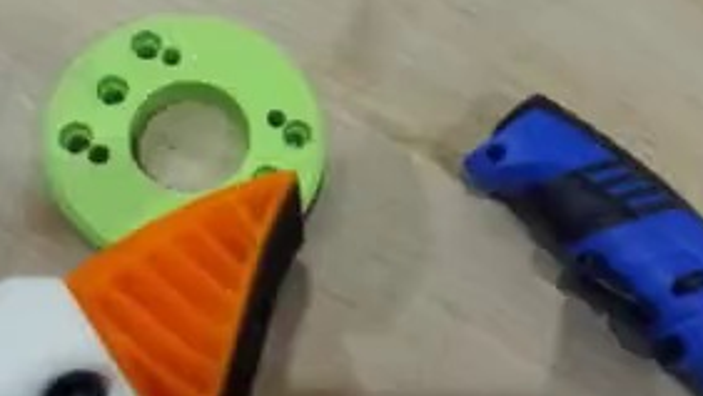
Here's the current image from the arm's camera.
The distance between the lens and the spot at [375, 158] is 34.1 cm.
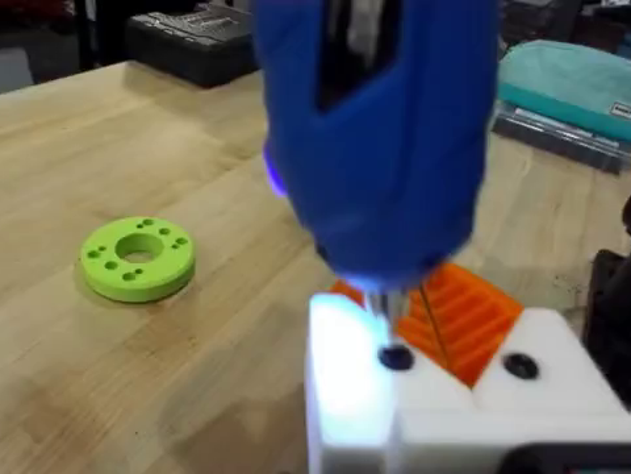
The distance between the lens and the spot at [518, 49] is 75.6 cm.
